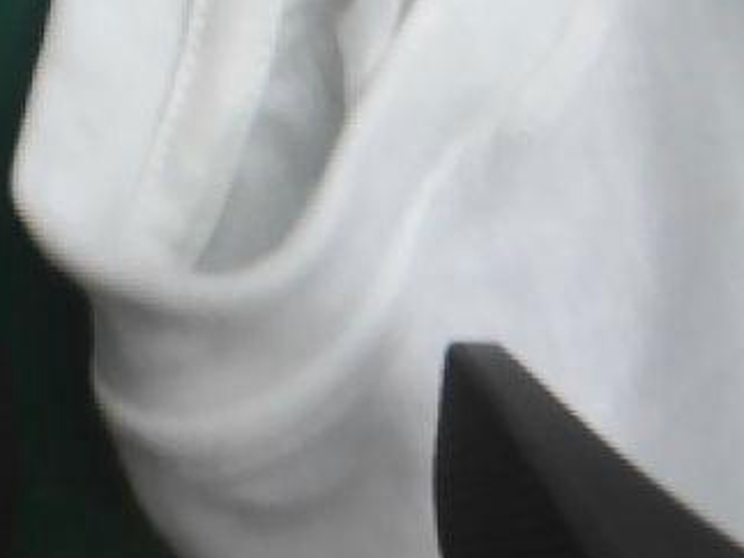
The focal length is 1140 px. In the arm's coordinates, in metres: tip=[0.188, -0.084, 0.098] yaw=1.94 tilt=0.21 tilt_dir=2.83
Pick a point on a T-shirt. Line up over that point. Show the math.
T-shirt: at (256, 208)
Spot straight below the gripper: (219, 367)
Offset right in the picture ≈ 0.005 m
Offset up in the picture ≈ 0.018 m
Picture right, in the arm's axes = (cos(yaw), sin(yaw)) = (cos(1.94), sin(1.94)) = (-0.361, 0.933)
Picture up, in the arm's axes = (-sin(yaw), cos(yaw)) = (-0.933, -0.361)
Move = offset right × picture right + offset up × picture up = 0.005 × (-0.361, 0.933) + 0.018 × (-0.933, -0.361) = (-0.019, -0.002) m
New position = tip + move = (0.188, -0.084) + (-0.019, -0.002) = (0.169, -0.086) m
Distance to move = √((-0.019)² + (-0.002)²) = 0.019 m
Already lined up (within 0.02 m)? 0.019 < 0.02, so yes
